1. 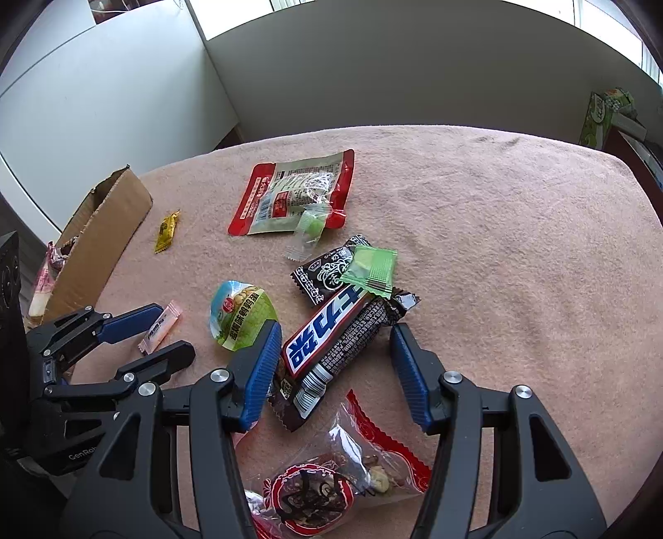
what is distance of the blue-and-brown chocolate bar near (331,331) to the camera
11.1 cm.
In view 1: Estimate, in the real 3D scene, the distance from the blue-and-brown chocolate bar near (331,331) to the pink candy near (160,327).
13.3 cm.
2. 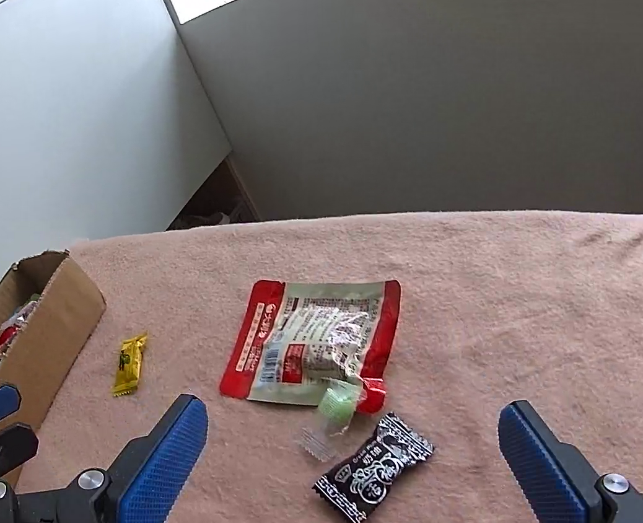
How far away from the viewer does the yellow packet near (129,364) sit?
23.8 cm.
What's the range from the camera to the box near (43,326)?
24.4 cm.
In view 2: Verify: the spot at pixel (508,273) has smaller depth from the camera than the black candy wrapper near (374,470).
No.
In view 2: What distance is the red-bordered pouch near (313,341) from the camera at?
19.5 cm.
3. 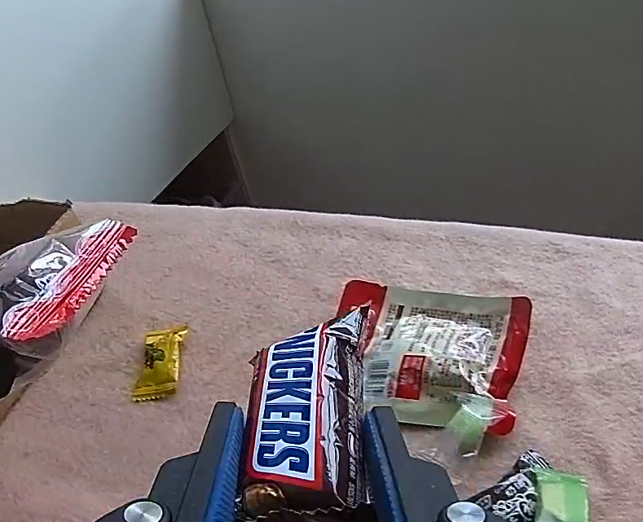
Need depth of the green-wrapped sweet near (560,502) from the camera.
15.7 cm.
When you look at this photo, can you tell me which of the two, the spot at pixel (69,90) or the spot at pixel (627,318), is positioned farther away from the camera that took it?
The spot at pixel (69,90).
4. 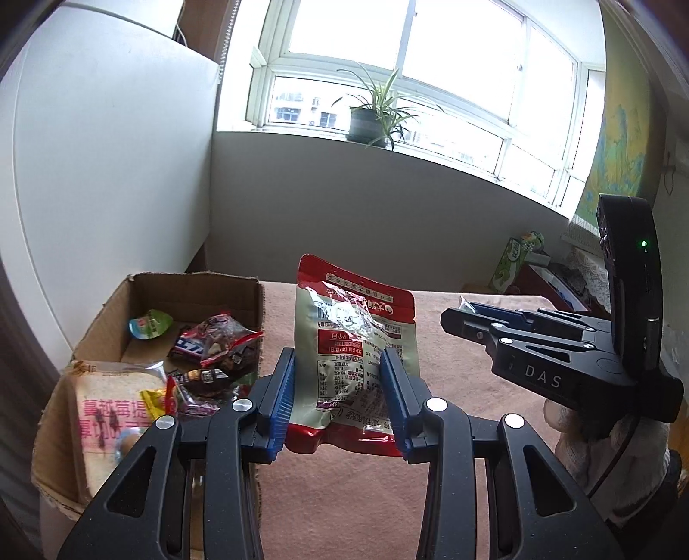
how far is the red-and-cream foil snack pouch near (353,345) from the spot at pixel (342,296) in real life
3.0 cm.
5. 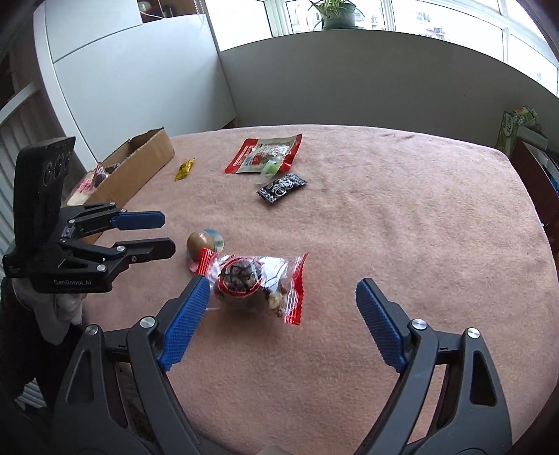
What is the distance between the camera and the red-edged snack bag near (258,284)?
13.1 cm.
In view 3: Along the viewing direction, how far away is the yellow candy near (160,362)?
25.7 cm.
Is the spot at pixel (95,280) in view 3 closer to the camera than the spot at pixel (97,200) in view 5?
Yes.
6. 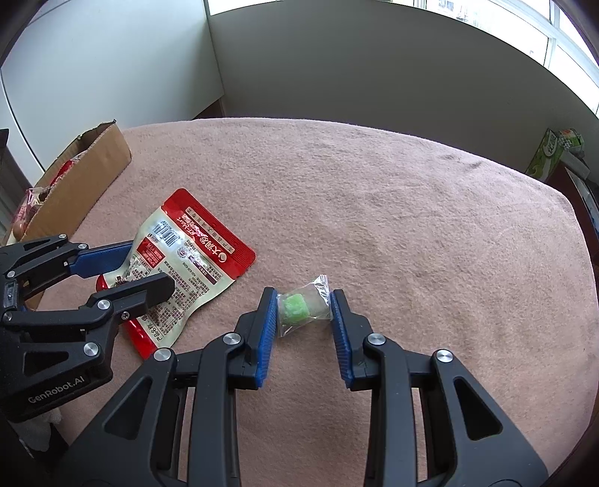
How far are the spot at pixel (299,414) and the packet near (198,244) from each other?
11.6 cm.
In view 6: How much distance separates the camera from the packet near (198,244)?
13.7 cm.
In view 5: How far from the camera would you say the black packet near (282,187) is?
22.7 cm.
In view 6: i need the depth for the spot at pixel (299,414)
9.0 cm.
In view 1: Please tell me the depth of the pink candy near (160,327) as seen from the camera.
15.2 cm.
